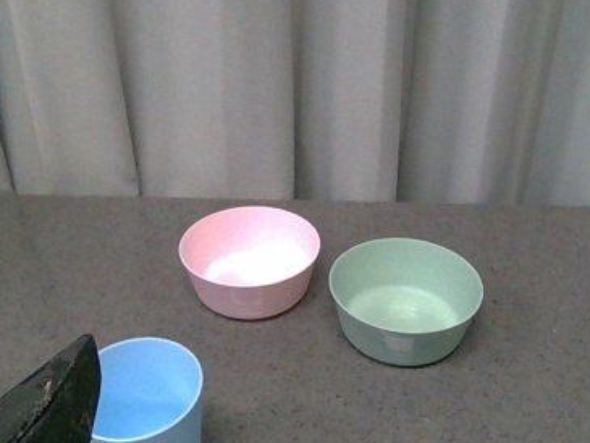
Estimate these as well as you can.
### Along the viewing direction, how far away is the spot at pixel x=553, y=220?
[1] 40.4 centimetres
[2] 67.4 centimetres
[2]

### From this vantage point, how far off is the spot at pixel x=217, y=130?
[1] 67.2 centimetres
[2] 113.9 centimetres
[3] 326.8 centimetres
[4] 192.9 centimetres
[1]

### Distance, the spot at pixel x=492, y=430 to the spot at pixel x=70, y=311?
[1] 71.7 centimetres
[2] 102.3 centimetres
[3] 35.2 centimetres
[4] 50.2 centimetres
[3]

### 23 centimetres — is the spot at pixel x=492, y=430 closer than that to the camera?
[1] Yes
[2] No
[2]

### Judging from the image, how far is the spot at pixel x=438, y=291 from the spot at pixel x=217, y=130?
[1] 62.4 centimetres
[2] 28.5 centimetres
[3] 42.2 centimetres
[2]

### At what distance from the camera does the spot at pixel x=340, y=259 appear?
[1] 163.3 centimetres
[2] 93.4 centimetres
[3] 53.4 centimetres
[3]

### From where this photo was taken, how far away is the spot at pixel x=438, y=291?
[1] 117.7 centimetres
[2] 25.0 centimetres
[3] 255.3 centimetres
[4] 54.3 centimetres
[4]

### Where along the depth axis is the spot at pixel x=70, y=311, counting from the camera?
[1] 228.3 centimetres
[2] 112.3 centimetres
[3] 55.2 centimetres
[3]

